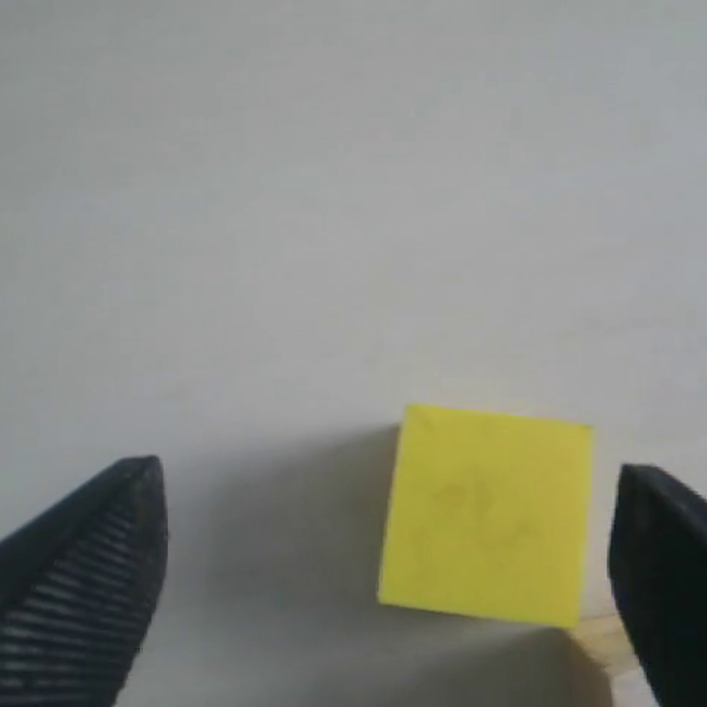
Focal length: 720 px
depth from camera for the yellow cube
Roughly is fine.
about 22 cm
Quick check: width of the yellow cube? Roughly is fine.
about 6 cm
